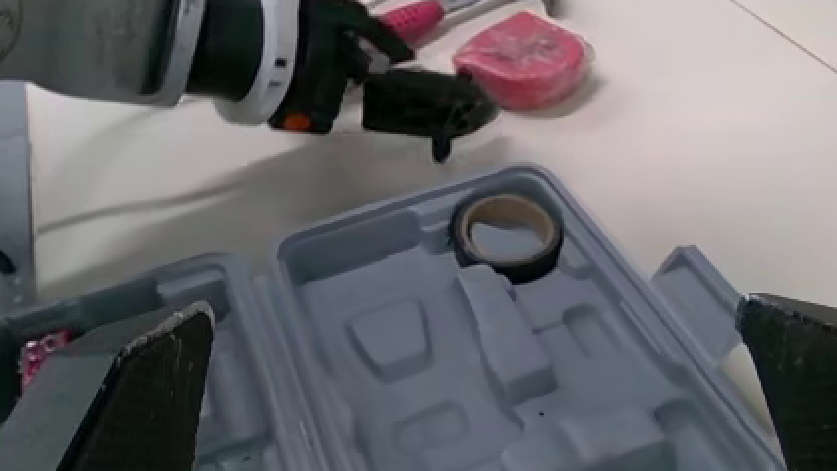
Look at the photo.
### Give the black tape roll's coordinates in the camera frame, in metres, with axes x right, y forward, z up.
(0.039, 0.315, 0.020)

